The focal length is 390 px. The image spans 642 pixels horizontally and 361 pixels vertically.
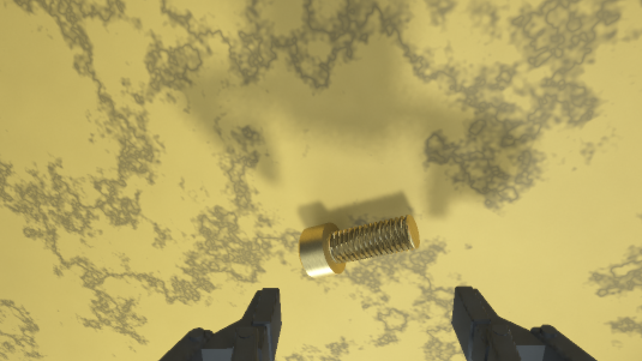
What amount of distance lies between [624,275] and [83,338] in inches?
14.52

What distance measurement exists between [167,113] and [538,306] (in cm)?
20.3

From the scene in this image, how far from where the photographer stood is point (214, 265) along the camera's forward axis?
23.7 cm

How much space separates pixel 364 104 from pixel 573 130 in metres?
0.08

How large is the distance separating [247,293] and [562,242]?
0.567 feet

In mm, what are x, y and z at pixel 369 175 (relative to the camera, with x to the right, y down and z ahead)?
(22, -2, 177)

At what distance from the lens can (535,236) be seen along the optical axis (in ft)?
0.55

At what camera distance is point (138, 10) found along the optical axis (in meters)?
0.17

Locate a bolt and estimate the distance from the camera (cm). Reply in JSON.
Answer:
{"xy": [354, 244], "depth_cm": 17.5}

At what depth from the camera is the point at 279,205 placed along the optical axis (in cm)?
20.0

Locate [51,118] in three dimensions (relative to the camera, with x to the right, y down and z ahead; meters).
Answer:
(-0.140, -0.033, 0.213)

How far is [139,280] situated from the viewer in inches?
10.38

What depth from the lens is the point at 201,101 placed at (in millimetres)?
182

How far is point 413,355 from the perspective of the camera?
0.751 feet

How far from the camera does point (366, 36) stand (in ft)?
0.48
